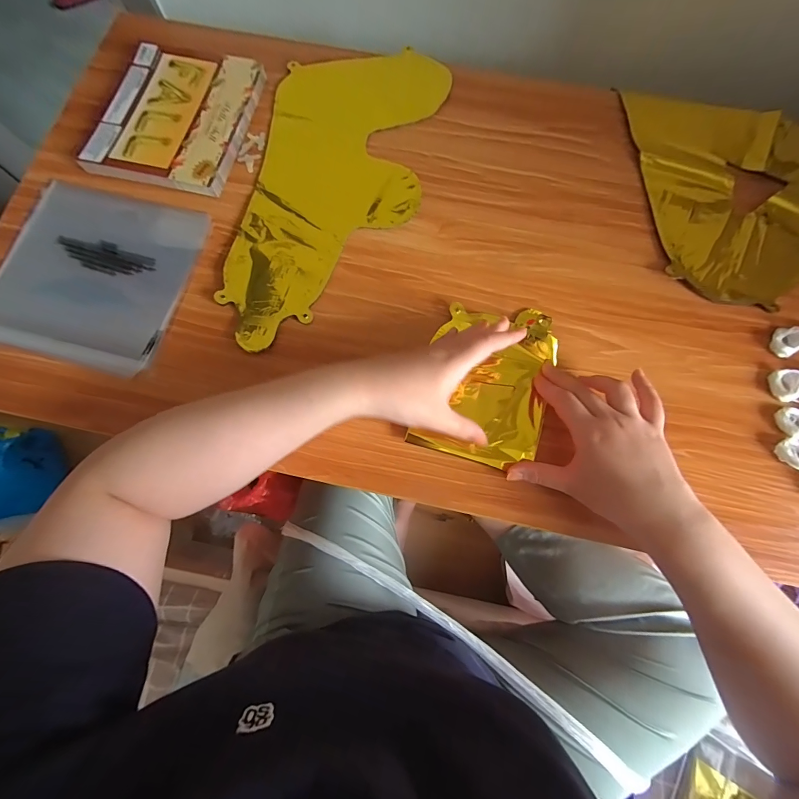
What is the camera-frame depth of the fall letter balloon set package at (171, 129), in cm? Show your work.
Opposite edges: (79, 163), (263, 69)
Actual size across the view ≈ 25.0 cm
Size in pixels = √((263 - 79)² + (163 - 69)²) = 207 px
Focal length ≈ 360 px
Distance = focal length · actual size / size in pixels = 360 · 25.0 / 207 = 43.5 cm
